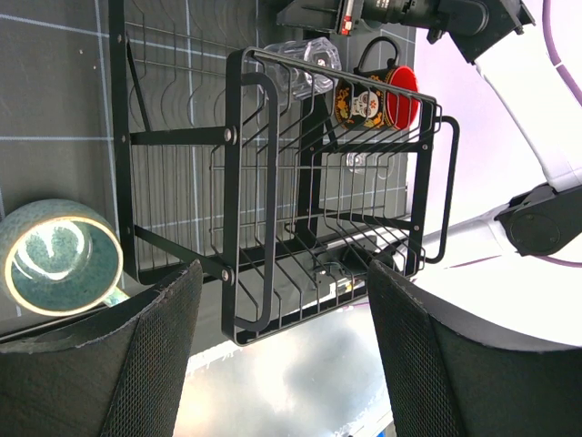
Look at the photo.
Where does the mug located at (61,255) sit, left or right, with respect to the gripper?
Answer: left
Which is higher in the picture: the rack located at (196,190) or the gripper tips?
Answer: the rack located at (196,190)
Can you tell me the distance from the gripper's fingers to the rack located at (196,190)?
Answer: 36 cm
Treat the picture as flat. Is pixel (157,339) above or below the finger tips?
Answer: below
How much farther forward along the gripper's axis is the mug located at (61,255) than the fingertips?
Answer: 13 cm
